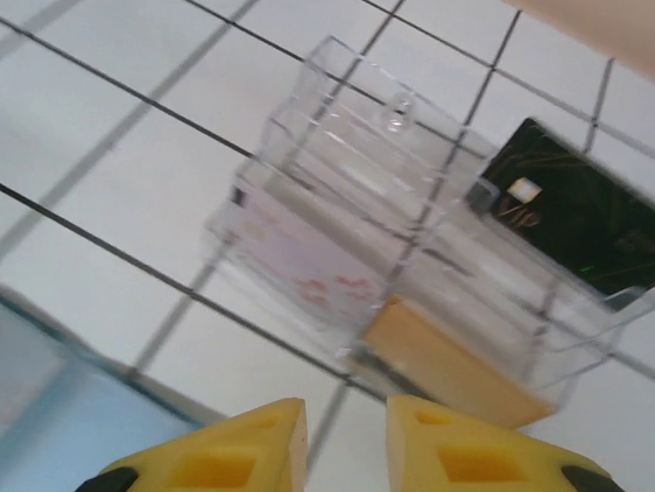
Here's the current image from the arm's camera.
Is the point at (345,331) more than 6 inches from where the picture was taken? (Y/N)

Y

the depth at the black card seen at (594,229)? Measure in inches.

8.0 inches

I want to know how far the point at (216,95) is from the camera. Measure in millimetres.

324 millimetres

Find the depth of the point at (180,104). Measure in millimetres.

314 millimetres

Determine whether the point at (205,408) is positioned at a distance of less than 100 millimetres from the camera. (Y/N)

N

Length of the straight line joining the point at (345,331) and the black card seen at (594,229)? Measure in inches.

5.3 inches

